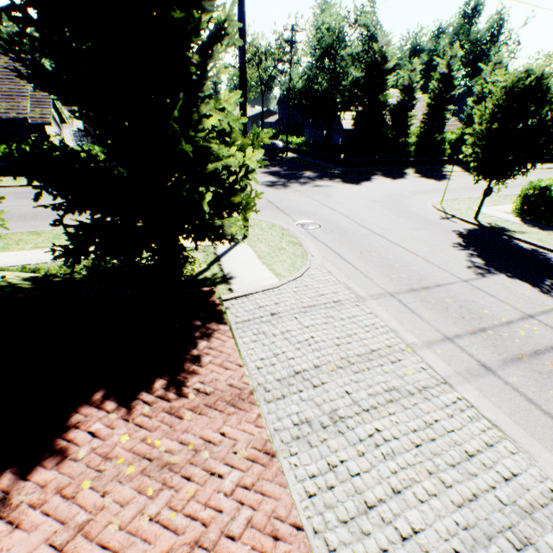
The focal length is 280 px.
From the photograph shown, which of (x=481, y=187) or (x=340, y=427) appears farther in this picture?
(x=481, y=187)

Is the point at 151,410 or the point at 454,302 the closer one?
the point at 151,410

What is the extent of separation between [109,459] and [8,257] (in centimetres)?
843

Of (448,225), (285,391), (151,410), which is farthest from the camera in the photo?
(448,225)

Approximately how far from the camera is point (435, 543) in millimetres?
3020

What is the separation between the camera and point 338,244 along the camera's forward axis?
10352 millimetres

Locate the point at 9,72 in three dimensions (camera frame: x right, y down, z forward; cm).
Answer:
(-2011, -1537, 2080)

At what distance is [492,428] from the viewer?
4.21m

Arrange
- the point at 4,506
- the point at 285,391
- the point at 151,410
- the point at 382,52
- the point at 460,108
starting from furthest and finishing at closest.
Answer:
the point at 460,108 → the point at 382,52 → the point at 285,391 → the point at 151,410 → the point at 4,506

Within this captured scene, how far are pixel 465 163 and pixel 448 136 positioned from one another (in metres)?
4.31

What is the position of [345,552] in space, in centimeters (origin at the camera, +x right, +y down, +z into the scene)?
(74, 296, 296)

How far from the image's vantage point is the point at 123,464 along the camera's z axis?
3.38 meters

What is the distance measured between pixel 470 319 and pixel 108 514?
755 centimetres

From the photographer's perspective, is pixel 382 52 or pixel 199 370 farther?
pixel 382 52

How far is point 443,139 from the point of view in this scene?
2950 cm

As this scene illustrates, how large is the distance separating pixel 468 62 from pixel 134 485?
9303 centimetres

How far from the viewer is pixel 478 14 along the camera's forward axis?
60.1 m

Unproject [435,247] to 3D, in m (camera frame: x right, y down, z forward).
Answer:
(6.00, -1.10, 10.46)

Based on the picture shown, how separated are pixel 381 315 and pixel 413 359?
1.37 m

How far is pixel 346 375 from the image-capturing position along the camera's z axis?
16.3ft

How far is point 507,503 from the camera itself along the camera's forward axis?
3.35m

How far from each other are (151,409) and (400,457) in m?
3.58

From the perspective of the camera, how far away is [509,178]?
12805 mm
